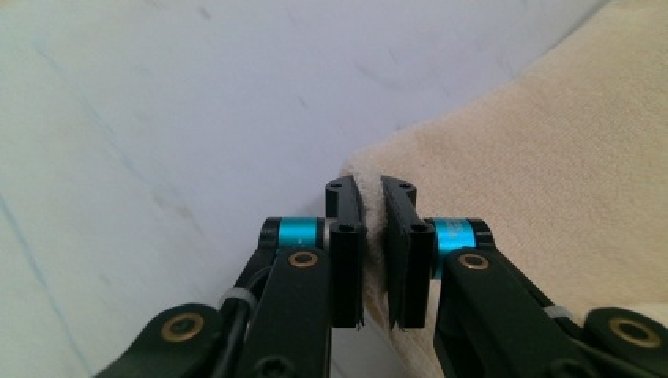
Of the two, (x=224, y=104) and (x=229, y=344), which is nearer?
(x=229, y=344)

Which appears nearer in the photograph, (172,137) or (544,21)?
(172,137)

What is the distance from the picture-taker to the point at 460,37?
0.710 ft

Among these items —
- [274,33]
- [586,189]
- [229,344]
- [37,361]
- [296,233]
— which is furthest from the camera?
[274,33]

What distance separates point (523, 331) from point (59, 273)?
0.17 meters

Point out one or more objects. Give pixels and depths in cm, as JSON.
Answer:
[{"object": "towel", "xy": [552, 174], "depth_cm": 16.9}]

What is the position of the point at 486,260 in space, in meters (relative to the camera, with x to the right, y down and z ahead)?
(0.032, 0.015, 0.073)

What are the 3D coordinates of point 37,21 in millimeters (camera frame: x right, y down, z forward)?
(-188, -106, 215)

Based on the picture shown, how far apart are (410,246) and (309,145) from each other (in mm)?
106

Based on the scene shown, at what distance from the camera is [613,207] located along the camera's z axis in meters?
0.16

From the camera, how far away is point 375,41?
0.21 m

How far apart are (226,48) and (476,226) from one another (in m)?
0.18

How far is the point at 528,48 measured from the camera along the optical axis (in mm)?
213

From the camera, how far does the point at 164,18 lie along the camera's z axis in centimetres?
21.9

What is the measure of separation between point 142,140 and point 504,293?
0.18 metres

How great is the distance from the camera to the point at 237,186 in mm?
163

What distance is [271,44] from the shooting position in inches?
8.23

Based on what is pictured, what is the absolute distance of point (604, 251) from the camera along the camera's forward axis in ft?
0.47
